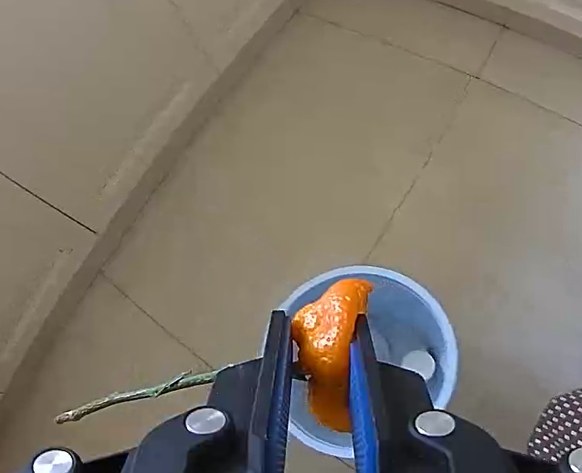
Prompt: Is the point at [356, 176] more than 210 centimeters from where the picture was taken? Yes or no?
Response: no

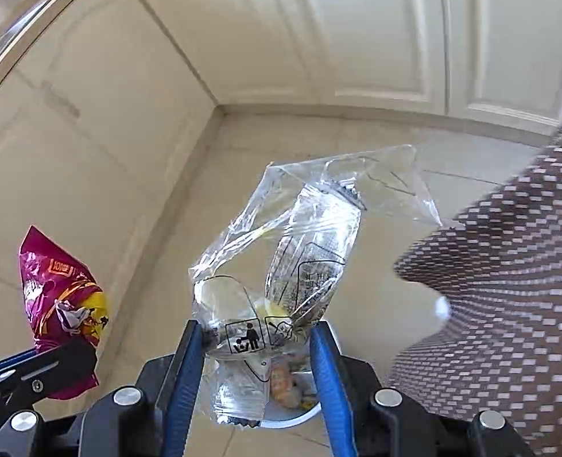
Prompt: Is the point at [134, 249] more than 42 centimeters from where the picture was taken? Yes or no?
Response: yes

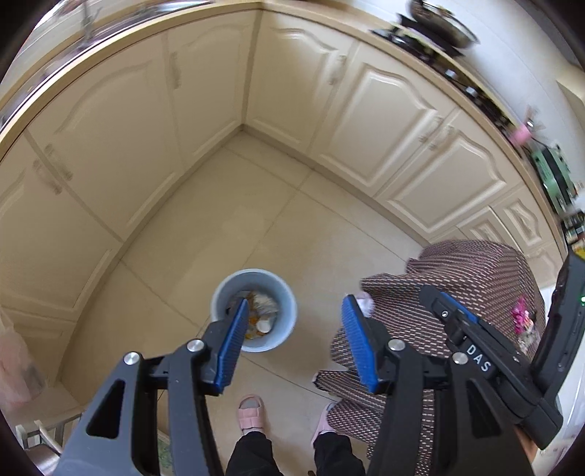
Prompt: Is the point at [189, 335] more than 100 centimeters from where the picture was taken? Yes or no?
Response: no

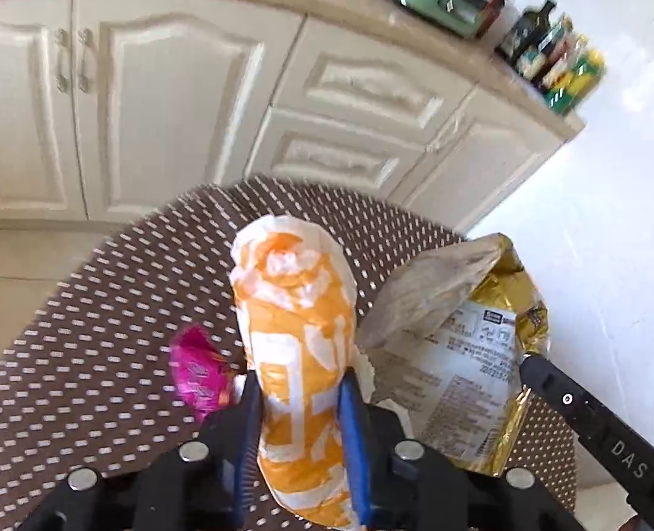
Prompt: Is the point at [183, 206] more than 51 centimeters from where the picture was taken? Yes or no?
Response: no

